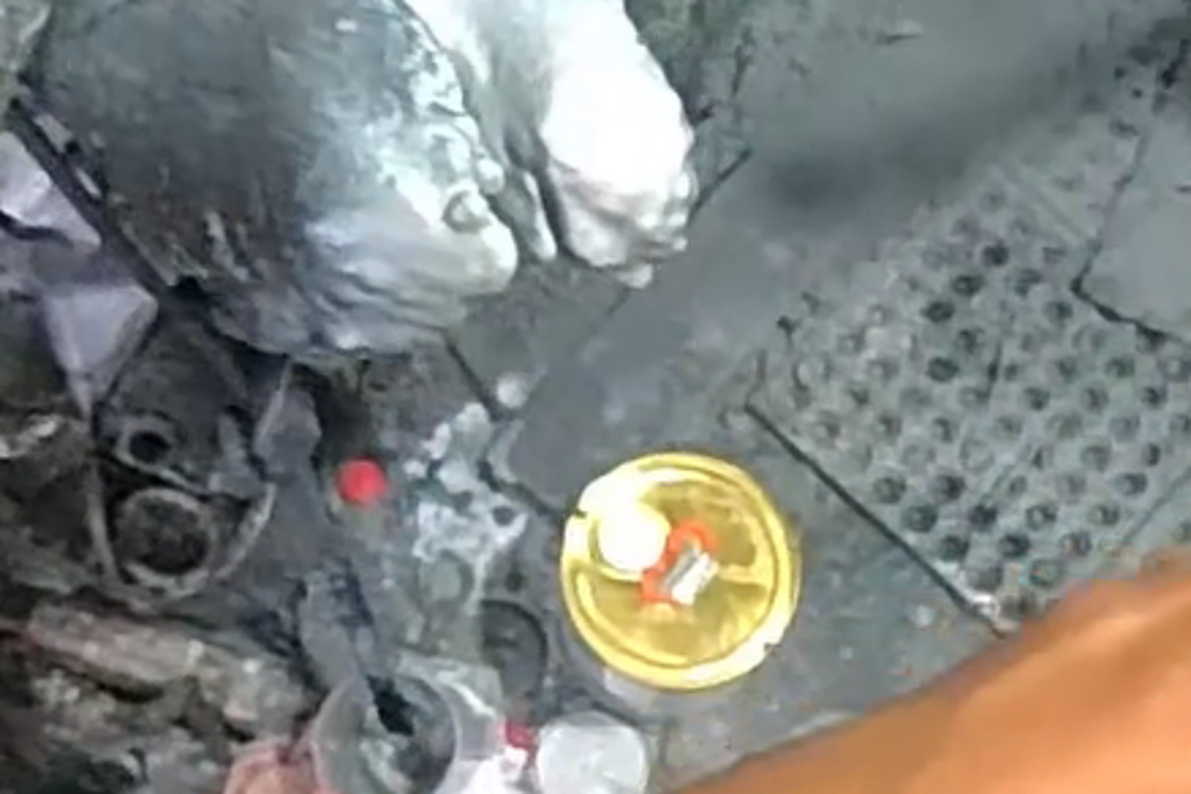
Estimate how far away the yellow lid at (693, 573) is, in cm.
115.9
